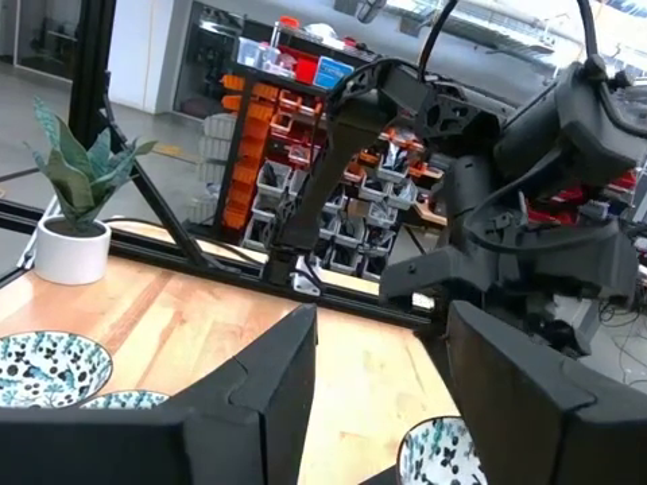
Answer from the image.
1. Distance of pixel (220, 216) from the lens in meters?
2.95 meters
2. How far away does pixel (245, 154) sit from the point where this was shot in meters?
2.91 meters
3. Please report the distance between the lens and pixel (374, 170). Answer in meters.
2.41 meters
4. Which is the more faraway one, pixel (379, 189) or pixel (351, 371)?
Pixel (379, 189)
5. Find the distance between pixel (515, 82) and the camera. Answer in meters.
5.25 meters
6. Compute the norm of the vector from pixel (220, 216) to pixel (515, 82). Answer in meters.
4.20 meters
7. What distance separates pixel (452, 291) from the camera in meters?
0.24 meters
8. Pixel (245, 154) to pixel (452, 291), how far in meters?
2.80 meters
